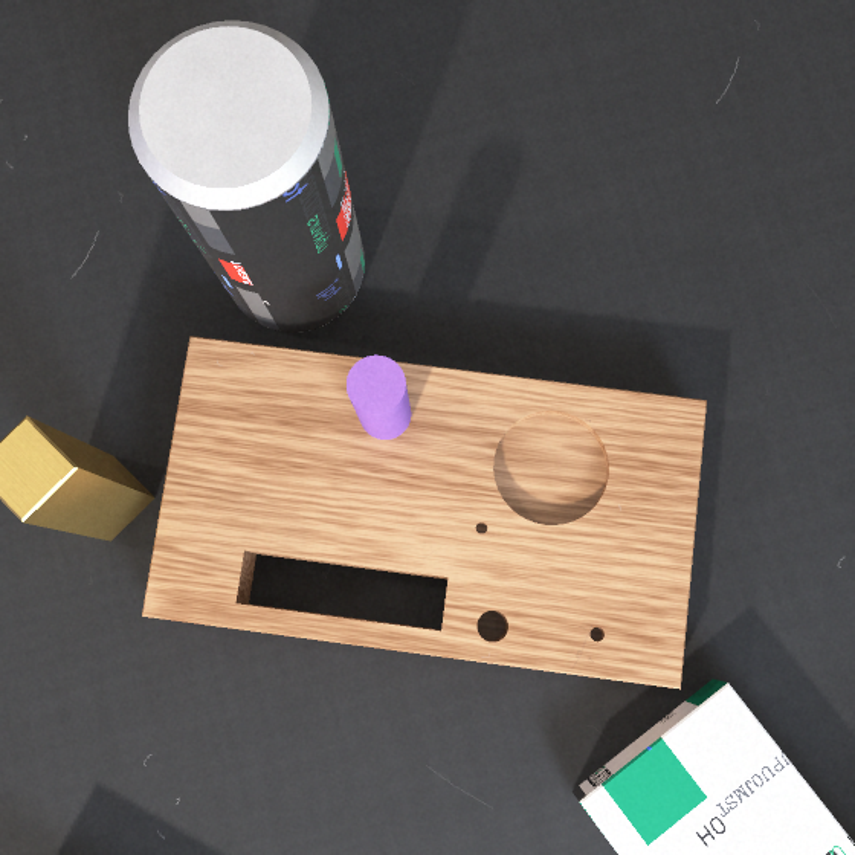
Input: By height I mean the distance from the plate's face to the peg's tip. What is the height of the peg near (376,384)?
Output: 50mm.
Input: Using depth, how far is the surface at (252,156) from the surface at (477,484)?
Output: 144mm.
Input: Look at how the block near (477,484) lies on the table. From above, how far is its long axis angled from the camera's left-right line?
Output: 8°.
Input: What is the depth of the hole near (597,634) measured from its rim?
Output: 7mm.
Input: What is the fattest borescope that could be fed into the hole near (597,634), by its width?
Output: 5mm.
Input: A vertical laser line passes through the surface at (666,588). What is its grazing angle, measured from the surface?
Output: 90°.
